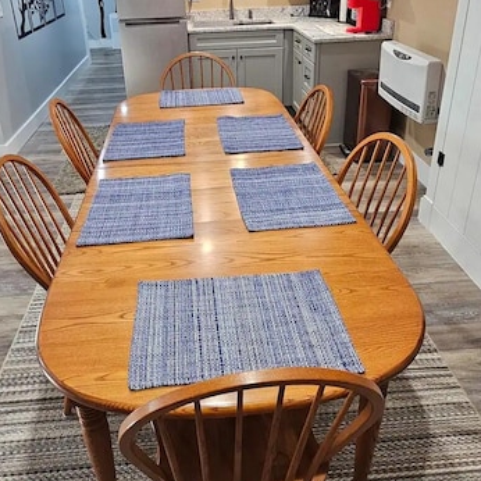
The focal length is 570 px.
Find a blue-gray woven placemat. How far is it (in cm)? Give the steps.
Position in the image: (234, 327)
Edges: (134, 335), (342, 319)
Size in pixels = sqrt((342 - 134)**2 + (335 - 319)**2) = 209 px
Physical size ~ 43.4 cm
Depth = focal length * physical size / size in pixels = 570 * 43.4 / 209 = 118.4 cm
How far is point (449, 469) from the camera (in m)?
1.59
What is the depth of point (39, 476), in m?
1.61
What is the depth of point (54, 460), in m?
1.66
